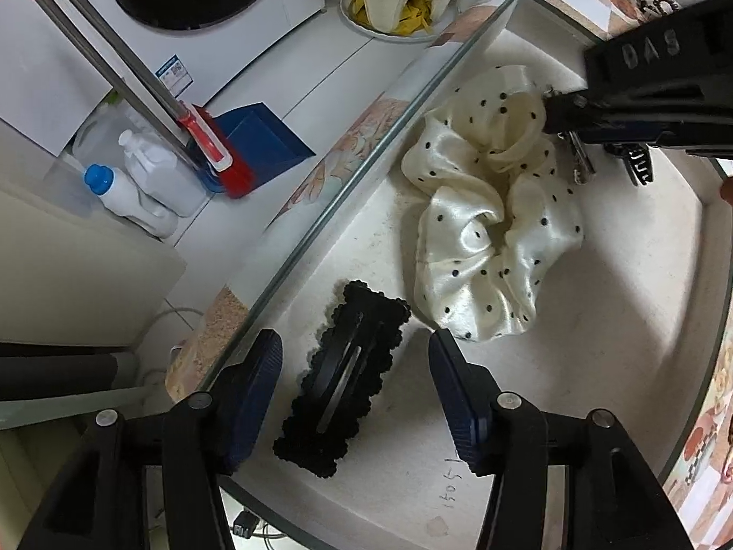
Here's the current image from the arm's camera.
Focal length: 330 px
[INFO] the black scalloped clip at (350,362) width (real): 2.8 centimeters.
